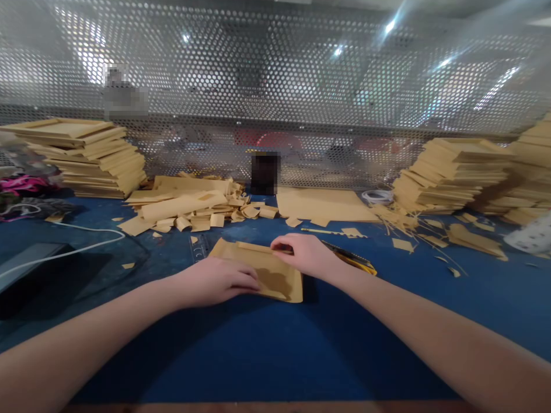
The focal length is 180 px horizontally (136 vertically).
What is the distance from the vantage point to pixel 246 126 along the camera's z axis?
0.473m

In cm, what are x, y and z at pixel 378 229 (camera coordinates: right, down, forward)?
(26.1, 7.8, 49.5)

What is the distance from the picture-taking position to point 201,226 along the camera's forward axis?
413 mm

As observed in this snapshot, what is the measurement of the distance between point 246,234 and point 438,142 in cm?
56.8

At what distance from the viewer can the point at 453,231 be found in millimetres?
514

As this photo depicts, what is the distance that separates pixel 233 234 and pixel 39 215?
453mm

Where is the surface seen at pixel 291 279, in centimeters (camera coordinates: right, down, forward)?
(2.7, 17.3, 33.0)

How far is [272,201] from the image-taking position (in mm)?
563

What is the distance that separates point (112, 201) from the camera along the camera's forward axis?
0.462 meters

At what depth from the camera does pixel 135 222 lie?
0.399 meters

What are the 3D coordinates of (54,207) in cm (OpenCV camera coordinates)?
(-52.6, 0.4, 38.1)

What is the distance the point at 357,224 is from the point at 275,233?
230 mm

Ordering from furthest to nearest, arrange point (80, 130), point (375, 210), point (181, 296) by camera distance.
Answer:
point (375, 210) → point (80, 130) → point (181, 296)

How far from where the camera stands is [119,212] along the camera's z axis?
16.80 inches

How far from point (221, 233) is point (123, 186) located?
0.323 meters

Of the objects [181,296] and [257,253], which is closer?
[181,296]

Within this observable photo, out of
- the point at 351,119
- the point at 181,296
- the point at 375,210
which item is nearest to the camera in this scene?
the point at 181,296

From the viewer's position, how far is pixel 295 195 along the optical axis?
1.890 feet

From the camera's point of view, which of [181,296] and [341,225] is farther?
[341,225]

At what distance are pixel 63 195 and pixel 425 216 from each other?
3.421 ft

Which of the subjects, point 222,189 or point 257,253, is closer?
point 257,253

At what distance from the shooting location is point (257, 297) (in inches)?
11.40

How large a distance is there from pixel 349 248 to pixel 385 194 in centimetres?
36.5
